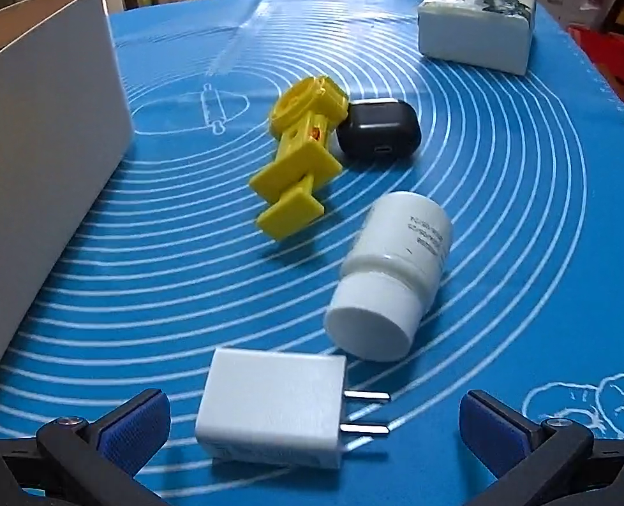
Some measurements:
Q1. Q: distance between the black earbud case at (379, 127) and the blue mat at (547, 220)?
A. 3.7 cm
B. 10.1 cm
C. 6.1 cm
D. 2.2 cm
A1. B.

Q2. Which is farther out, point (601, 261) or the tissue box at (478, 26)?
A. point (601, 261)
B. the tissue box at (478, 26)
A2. B.

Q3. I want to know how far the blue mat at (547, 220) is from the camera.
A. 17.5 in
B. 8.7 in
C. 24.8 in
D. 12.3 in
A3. B.

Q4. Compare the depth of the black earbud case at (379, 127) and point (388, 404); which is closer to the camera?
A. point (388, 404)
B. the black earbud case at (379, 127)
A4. A.

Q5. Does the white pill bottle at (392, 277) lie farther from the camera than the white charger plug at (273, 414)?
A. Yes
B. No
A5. A.

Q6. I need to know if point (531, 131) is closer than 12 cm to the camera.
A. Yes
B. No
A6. B.

